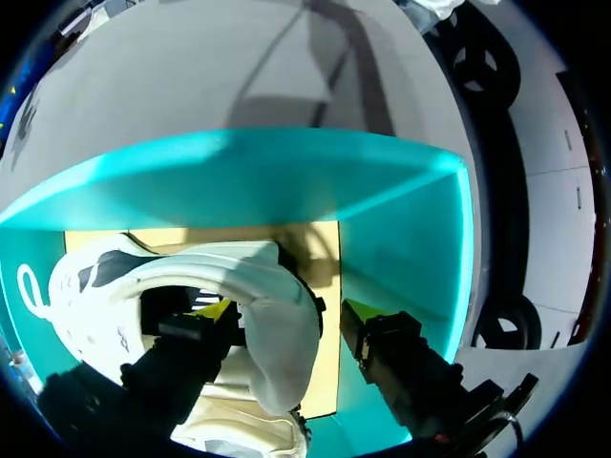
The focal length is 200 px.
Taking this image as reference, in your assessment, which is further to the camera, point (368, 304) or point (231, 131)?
point (368, 304)

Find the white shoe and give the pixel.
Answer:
(96,315)

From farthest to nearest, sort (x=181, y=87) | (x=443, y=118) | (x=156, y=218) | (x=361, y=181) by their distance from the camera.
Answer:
(x=443, y=118)
(x=181, y=87)
(x=156, y=218)
(x=361, y=181)

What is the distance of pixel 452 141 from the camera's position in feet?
0.756

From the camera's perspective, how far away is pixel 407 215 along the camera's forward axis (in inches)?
3.58

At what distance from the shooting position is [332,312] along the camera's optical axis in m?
0.188

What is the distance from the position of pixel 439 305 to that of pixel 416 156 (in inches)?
2.49

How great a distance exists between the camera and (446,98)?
23.4cm

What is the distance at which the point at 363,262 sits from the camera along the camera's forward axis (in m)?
0.143

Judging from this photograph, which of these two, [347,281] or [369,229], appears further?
[347,281]

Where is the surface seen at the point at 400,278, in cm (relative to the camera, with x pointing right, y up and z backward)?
(5.5, -2.7, -9.8)

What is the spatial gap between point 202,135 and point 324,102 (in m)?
0.199

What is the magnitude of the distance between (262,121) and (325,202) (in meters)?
0.132

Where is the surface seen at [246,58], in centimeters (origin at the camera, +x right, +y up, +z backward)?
(-6.4, 20.9, -17.7)

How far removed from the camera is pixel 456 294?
0.192 ft

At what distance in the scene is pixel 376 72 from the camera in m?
0.207

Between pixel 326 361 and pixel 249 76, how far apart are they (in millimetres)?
332

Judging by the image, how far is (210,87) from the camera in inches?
6.74
